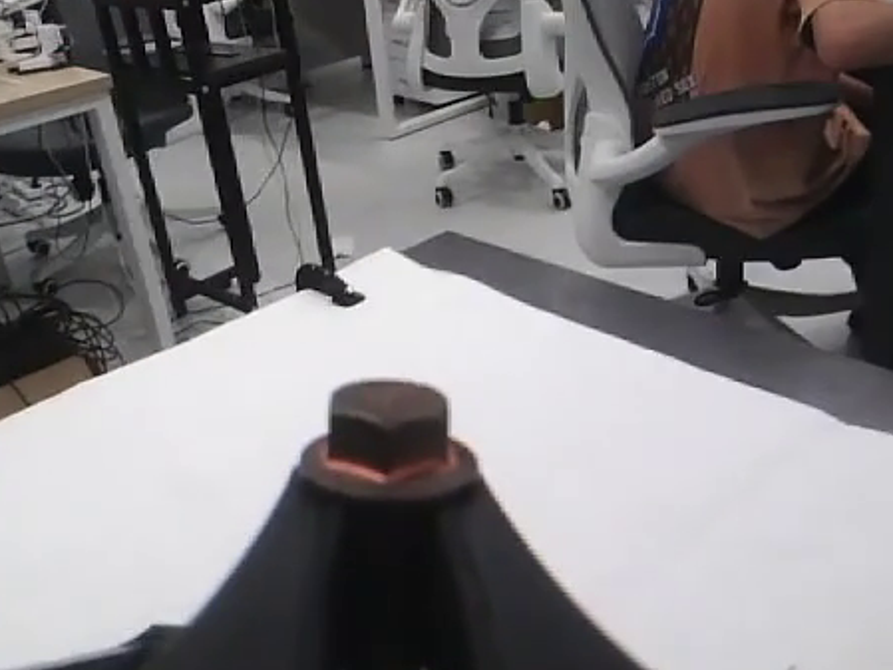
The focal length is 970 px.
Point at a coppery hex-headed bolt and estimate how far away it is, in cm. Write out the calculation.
Location: (390, 424)
Edge pixels: (329, 427), (448, 427)
Span in pixels = 448 - 329 = 119 px
True span: about 1.4 cm
Depth = focal length * true span / span in pixels = 970 * 1.4 / 119 = 11.4 cm
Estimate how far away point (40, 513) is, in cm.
57.8
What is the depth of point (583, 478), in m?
0.545
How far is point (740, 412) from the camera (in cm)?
58.3
